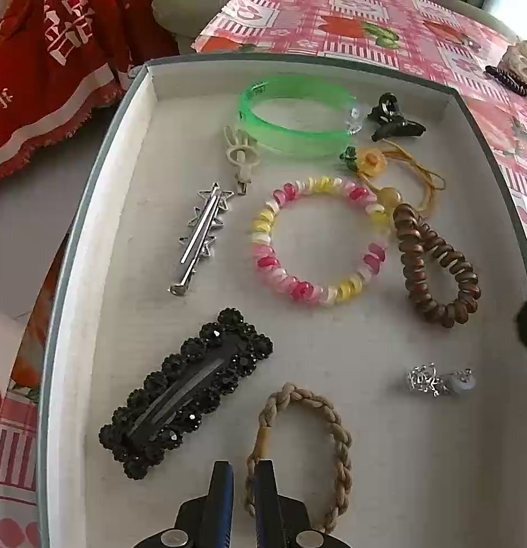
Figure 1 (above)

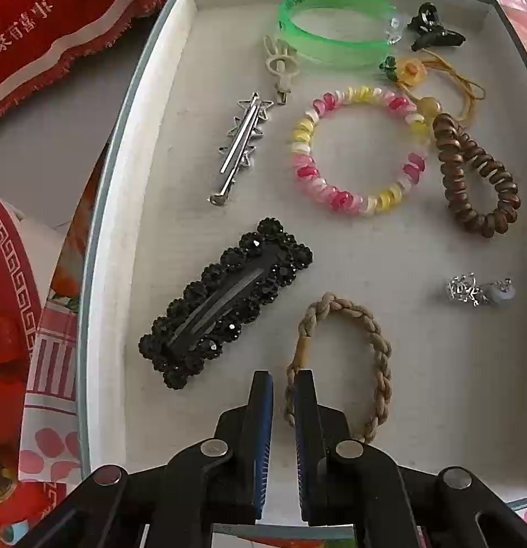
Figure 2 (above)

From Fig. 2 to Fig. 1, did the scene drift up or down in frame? Down.
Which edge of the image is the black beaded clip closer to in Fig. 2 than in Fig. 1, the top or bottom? Top.
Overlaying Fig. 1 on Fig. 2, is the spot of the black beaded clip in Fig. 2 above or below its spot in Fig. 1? Above.
